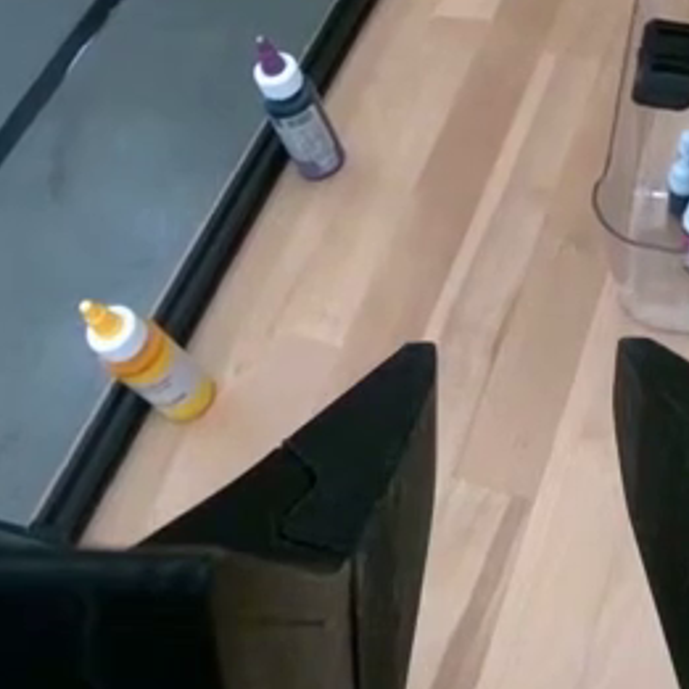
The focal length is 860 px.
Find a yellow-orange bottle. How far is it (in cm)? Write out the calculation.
Location: (135, 347)
Endpoints: (119, 380), (166, 334)
Size in the image = sqrt((166 - 119)**2 + (380 - 334)**2) = 66 px
Physical size ~ 3.4 cm
Distance = focal length * physical size / size in the image = 860 * 3.4 / 66 = 44.3 cm
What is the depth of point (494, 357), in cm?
50.3
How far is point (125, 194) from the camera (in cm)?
184.2
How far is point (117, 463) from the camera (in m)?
0.506
